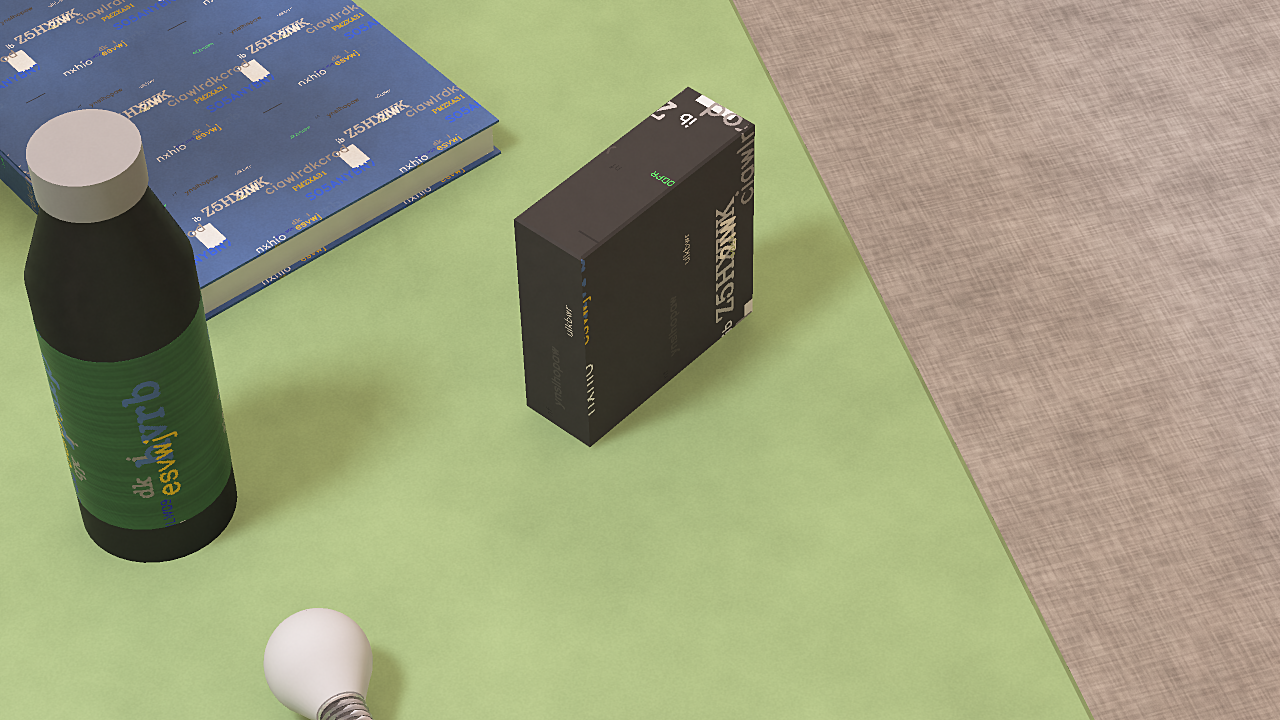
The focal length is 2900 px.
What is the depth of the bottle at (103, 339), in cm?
78.6
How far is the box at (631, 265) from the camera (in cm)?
86.0
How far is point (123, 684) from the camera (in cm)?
81.1
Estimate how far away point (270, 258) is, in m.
0.92
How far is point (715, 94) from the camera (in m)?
0.98
